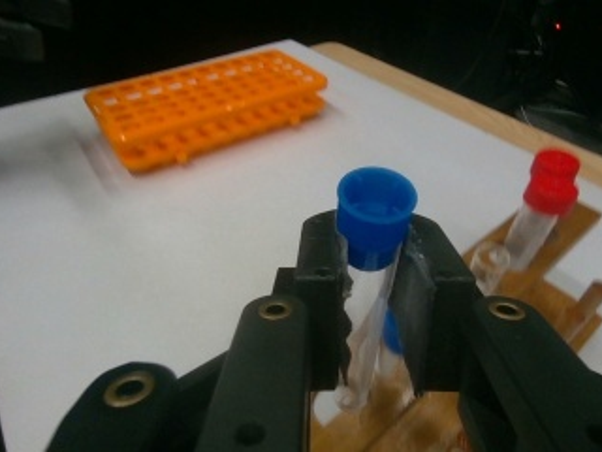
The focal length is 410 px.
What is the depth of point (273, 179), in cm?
40.3
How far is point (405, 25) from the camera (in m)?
1.604
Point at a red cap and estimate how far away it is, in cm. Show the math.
Position in the image: (550, 193)
Opposite edges: (546, 213), (554, 178)
Size in the image = sqrt((554 - 546)^2 + (213 - 178)^2) = 36 px
Real size: about 1.7 cm
Distance from the camera = focal length * real size / size in the image = 410 * 1.7 / 36 = 19.4 cm
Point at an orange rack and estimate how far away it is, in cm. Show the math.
Position in the image: (174, 113)
Opposite edges: (104, 132), (326, 83)
Size in the image = sqrt((326 - 104)^2 + (132 - 83)^2) = 227 px
Real size: about 23.6 cm
Distance from the camera = focal length * real size / size in the image = 410 * 23.6 / 227 = 42.6 cm
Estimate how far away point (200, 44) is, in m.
1.109
